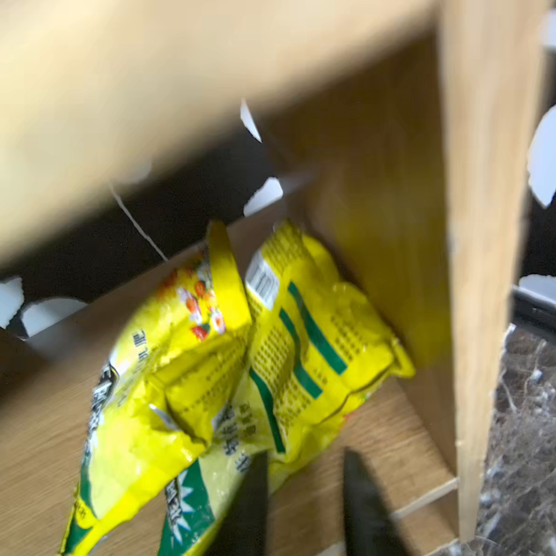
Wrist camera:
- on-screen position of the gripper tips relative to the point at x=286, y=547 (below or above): Above.
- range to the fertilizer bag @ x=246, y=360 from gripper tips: 5.4cm.
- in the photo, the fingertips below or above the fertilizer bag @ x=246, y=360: Below.
